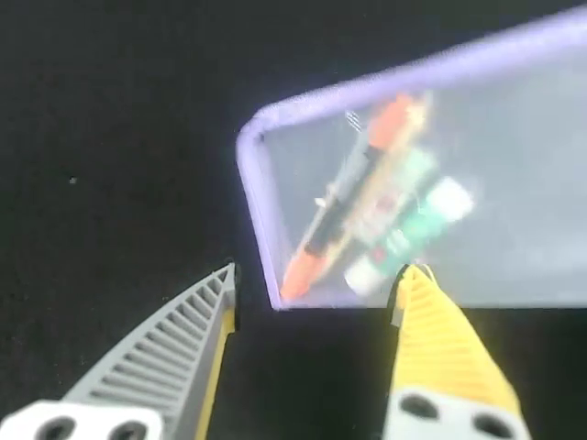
Based on this photo, what's the distance between the surface at (90,304) and the surface at (154,170)? Measure in cm.

9.8 centimetres

the depth at the surface at (154,170)? Measure in cm.

29.0 centimetres

how far apart the surface at (230,89) and the surface at (257,372)
Measure in cm.

20.2 centimetres

So how far away from us is the surface at (193,280) in this picture? Measure in cm.

28.2 centimetres

